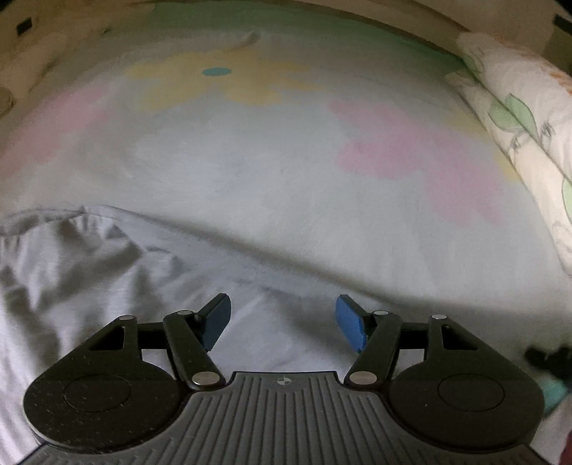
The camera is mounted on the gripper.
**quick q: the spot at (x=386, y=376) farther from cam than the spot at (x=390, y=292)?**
no

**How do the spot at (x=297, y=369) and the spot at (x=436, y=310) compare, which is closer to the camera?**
The spot at (x=297, y=369) sits closer.

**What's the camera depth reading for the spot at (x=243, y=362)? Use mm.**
Looks like 160 millimetres.

